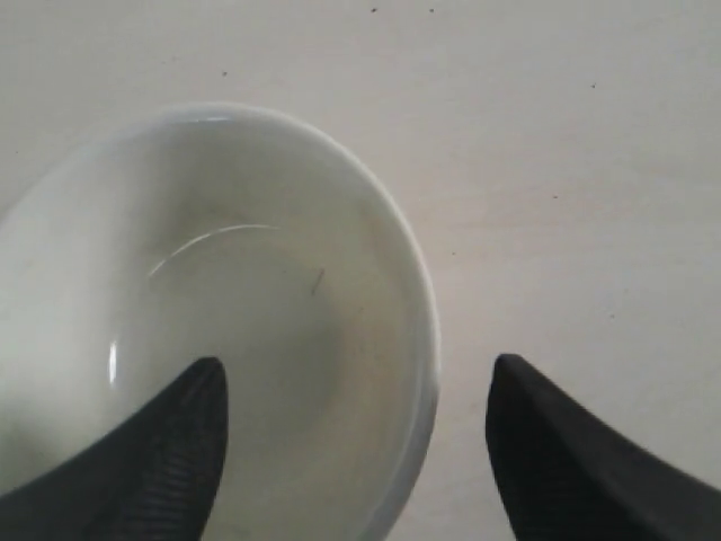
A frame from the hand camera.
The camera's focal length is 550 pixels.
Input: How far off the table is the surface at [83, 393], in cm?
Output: Around 2.5 cm
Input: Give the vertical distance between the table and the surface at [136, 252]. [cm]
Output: Around 2.2 cm
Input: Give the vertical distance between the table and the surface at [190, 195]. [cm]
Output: Around 2.8 cm
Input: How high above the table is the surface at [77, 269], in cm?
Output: Around 3.5 cm
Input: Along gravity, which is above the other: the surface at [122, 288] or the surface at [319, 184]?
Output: The surface at [319, 184]
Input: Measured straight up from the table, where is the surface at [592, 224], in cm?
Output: Around 0.0 cm
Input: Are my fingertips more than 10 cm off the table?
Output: No
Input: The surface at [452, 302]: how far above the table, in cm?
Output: Around 0.0 cm
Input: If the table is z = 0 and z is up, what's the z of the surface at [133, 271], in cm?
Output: Around 1.9 cm
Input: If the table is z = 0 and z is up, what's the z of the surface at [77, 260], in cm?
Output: Around 3.7 cm
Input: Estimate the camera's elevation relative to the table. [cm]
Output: Around 16.8 cm
